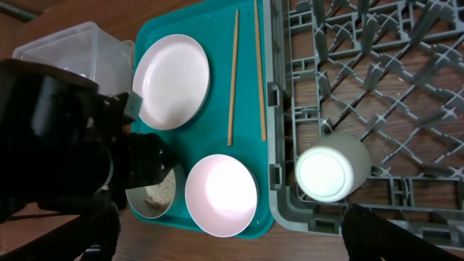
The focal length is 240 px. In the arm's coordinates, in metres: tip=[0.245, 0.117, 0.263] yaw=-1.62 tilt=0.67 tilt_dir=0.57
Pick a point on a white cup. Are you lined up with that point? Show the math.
White cup: pixel (334, 165)
Where the gripper would land if it went straight down: (297, 178)
Error right in the picture ≈ 0.036 m
Error up in the picture ≈ 0.014 m
Picture right, in the arm's axes = (cos(yaw), sin(yaw)) = (cos(-1.62), sin(-1.62)) = (-0.049, -0.999)
Picture up, in the arm's axes = (-sin(yaw), cos(yaw)) = (0.999, -0.049)
Move = error right · picture right + error up · picture up = 0.036 · (-0.049, -0.999) + 0.014 · (0.999, -0.049) = (0.012, -0.037) m
New position = tip + move = (0.245, 0.117) + (0.012, -0.037) = (0.257, 0.080) m
Length of the move = √(0.012² + (-0.037)²) = 0.039 m
Lined up (within 0.02 m)? 0.039 ≥ 0.02, so no
